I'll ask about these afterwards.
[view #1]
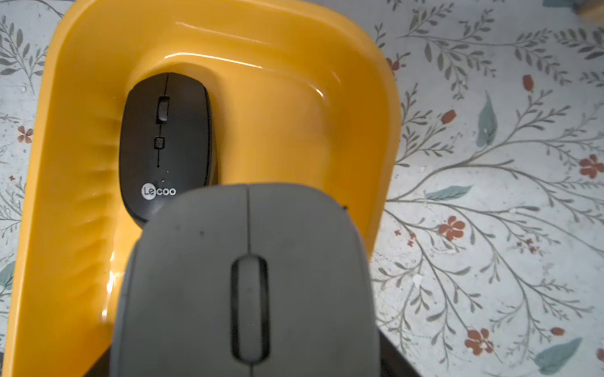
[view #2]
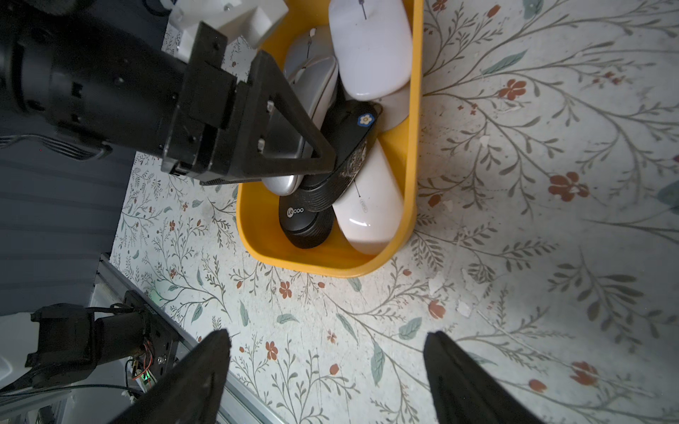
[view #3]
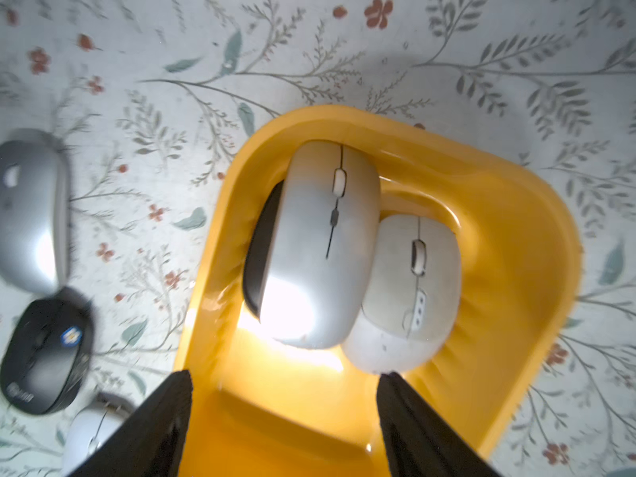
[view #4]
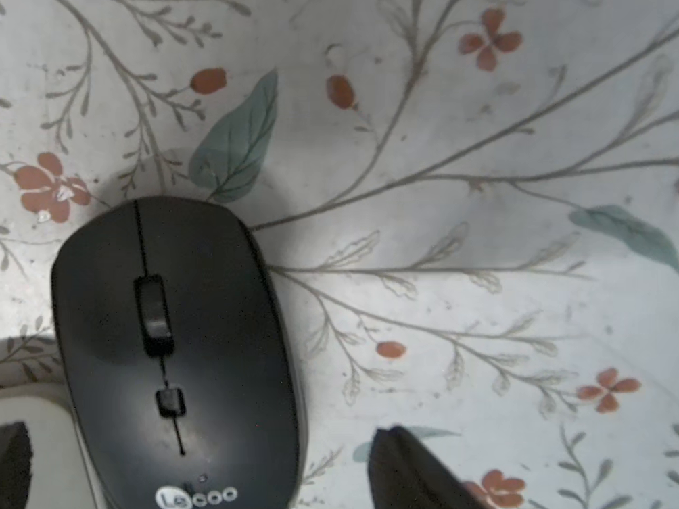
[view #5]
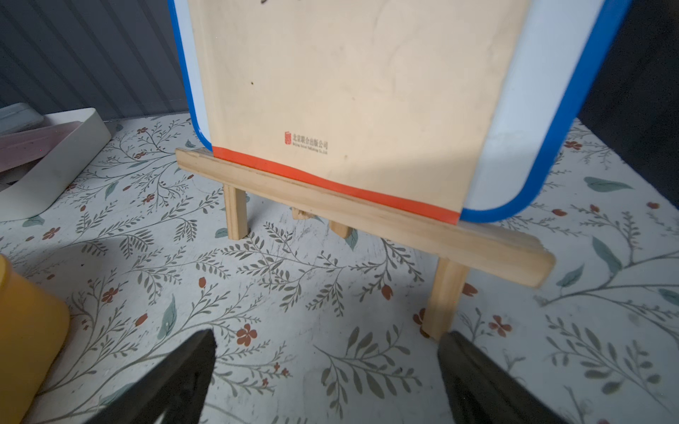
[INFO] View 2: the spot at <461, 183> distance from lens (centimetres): 19
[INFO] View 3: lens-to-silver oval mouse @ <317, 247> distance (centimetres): 14
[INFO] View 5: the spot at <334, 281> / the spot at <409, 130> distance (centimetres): 14
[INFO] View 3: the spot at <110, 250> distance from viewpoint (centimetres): 20
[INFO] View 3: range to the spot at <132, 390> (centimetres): 22
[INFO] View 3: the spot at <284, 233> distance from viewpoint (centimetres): 14
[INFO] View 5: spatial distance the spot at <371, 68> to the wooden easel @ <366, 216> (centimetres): 6
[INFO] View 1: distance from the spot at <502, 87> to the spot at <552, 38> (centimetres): 4
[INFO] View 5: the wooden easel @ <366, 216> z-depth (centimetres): 12
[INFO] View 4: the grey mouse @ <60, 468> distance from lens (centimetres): 13
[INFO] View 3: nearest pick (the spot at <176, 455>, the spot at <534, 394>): spot at <176, 455>
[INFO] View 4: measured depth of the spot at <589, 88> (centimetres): 13
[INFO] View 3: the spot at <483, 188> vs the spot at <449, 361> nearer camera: spot at <483, 188>
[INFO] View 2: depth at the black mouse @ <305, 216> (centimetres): 22
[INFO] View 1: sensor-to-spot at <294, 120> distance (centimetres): 19
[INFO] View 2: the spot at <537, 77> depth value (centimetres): 17
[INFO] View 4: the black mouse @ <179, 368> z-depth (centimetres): 11
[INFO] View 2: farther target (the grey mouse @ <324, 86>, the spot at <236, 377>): spot at <236, 377>
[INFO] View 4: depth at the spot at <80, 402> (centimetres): 11
